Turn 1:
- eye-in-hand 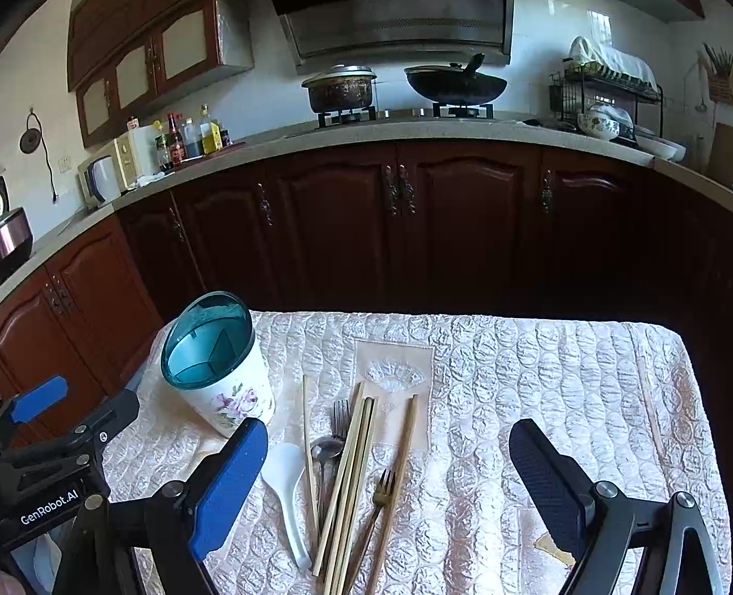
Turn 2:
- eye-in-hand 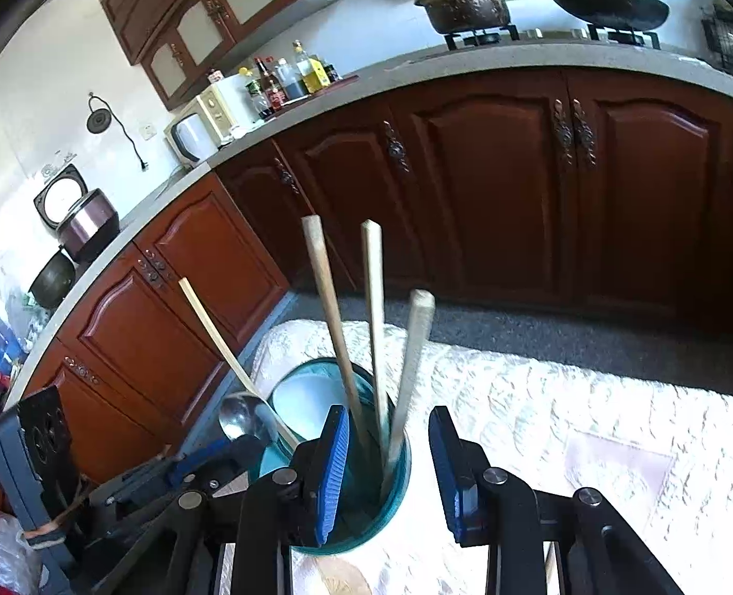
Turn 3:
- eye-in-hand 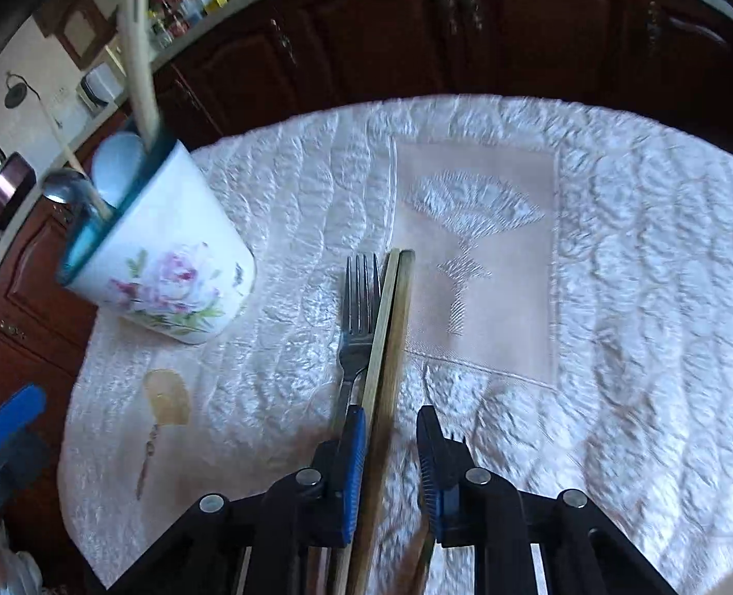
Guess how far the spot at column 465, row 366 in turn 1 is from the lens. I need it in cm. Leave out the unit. 35.9
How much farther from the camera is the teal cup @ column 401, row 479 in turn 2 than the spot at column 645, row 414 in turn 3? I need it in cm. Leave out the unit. 6.5
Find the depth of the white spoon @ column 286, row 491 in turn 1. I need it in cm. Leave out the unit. 27.6
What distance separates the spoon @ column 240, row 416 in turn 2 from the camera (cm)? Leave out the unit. 18.9
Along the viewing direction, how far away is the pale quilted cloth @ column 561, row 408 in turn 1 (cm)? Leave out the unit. 30.1
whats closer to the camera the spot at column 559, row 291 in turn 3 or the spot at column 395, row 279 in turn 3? spot at column 559, row 291 in turn 3
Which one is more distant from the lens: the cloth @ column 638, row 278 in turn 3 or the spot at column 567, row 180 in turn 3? spot at column 567, row 180 in turn 3
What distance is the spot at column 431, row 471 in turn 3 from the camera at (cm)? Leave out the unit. 7.8
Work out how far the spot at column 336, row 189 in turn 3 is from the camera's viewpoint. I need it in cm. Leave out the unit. 19.8
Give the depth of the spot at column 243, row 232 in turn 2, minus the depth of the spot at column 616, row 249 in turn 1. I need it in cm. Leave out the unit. 45.7
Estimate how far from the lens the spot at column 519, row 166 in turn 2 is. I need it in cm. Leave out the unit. 60.7
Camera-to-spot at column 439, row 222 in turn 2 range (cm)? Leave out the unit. 84.3
